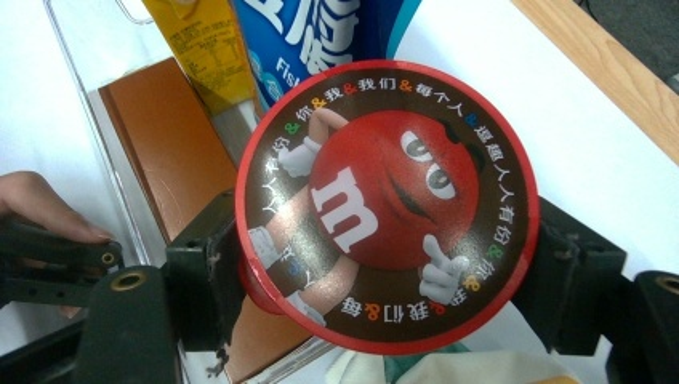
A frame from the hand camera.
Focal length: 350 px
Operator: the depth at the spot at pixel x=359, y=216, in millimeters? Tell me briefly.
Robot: About 74 mm from the camera.
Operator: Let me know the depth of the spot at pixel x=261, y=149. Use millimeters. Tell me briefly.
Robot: The depth is 77 mm.
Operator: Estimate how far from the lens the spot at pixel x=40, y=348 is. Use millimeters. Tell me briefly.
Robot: It's roughly 58 mm from the lens.
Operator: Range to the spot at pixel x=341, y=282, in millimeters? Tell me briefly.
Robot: The depth is 70 mm.
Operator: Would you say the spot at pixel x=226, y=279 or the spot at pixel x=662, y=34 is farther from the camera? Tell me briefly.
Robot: the spot at pixel x=662, y=34
